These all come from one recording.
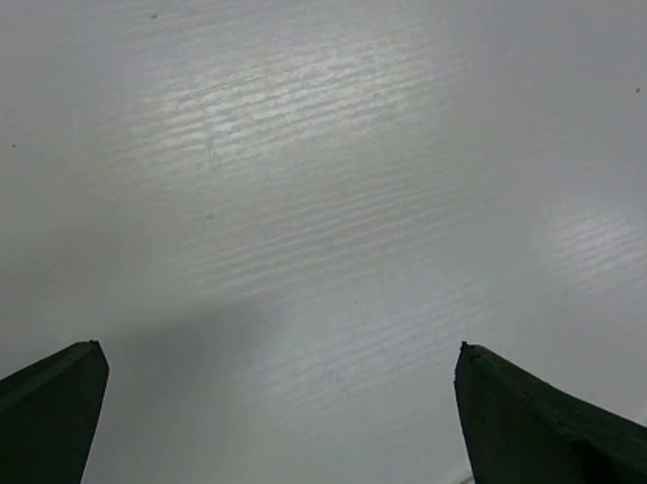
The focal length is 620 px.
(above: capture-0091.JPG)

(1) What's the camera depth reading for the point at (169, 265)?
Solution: I'd say 19.2 centimetres.
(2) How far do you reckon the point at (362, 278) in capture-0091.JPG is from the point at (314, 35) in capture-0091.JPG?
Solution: About 8.5 centimetres apart.
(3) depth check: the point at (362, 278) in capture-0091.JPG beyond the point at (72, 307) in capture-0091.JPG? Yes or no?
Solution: yes
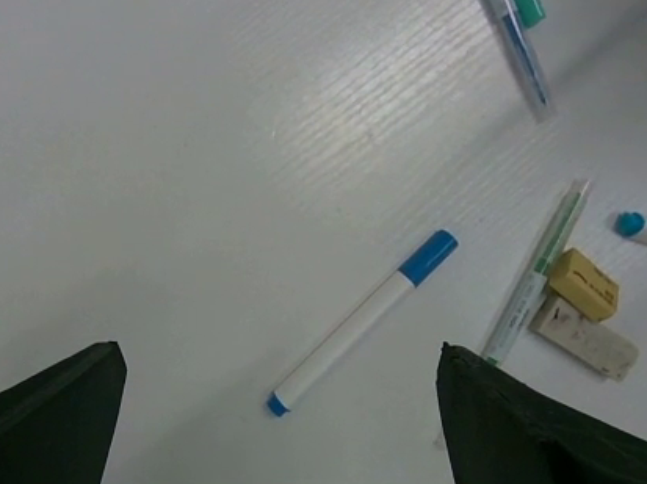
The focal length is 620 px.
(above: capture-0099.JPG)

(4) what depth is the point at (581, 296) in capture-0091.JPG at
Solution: It's about 27.6 centimetres away.
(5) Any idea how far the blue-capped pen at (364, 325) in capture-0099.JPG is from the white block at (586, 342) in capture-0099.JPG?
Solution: Around 11.3 centimetres, point to point.
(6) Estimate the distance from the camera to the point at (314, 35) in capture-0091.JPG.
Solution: Its depth is about 20.4 centimetres.
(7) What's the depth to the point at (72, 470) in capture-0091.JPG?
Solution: Close to 12.6 centimetres.
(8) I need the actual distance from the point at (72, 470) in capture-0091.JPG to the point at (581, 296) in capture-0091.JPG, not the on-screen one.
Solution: I get 22.7 centimetres.
